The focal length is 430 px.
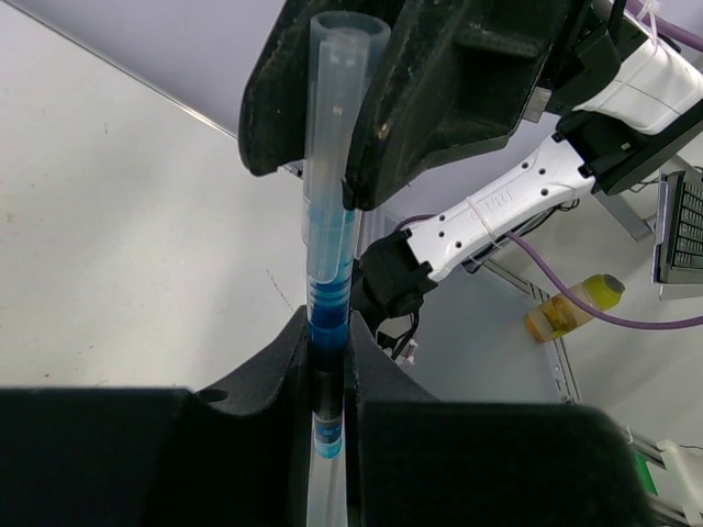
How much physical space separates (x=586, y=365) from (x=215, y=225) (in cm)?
116.3

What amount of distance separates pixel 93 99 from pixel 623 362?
4.561 feet

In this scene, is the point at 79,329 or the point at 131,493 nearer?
the point at 131,493

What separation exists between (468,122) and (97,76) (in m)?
0.634

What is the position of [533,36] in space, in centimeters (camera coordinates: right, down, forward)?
(4.5, -5.6, 10.4)

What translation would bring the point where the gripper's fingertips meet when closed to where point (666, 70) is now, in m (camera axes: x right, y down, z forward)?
(0.233, -0.158, 0.155)

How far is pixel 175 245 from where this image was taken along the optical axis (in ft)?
1.629

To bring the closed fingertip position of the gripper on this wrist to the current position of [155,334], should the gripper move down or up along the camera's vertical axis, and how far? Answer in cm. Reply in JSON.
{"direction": "down", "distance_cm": 5.0}

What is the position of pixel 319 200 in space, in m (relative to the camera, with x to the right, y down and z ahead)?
(-0.005, -0.011, 0.070)

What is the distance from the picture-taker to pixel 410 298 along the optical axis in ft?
1.595

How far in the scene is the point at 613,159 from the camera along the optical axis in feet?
1.333

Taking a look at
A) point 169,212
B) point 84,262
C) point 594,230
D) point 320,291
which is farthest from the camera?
point 594,230

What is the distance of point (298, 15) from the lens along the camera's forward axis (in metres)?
0.059

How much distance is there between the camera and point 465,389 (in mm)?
656

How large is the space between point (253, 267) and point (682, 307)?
0.989m

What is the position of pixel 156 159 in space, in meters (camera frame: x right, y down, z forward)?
(-0.250, -0.138, 0.553)

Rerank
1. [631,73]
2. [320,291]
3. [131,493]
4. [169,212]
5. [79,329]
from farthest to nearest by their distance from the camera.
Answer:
[169,212], [79,329], [631,73], [320,291], [131,493]

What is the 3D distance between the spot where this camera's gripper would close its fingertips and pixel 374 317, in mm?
388

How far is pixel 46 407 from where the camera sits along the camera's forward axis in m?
0.033

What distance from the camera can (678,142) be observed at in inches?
14.79

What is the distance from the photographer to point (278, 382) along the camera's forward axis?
0.272ft

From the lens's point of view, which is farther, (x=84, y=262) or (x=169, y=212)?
(x=169, y=212)

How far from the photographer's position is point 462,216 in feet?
1.532

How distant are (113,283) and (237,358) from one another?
14.6 cm

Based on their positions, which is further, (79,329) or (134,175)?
(134,175)

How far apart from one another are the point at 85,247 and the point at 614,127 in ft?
1.746

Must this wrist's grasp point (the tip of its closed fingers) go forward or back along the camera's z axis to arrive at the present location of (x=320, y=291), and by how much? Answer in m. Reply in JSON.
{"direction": "back", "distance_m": 0.059}
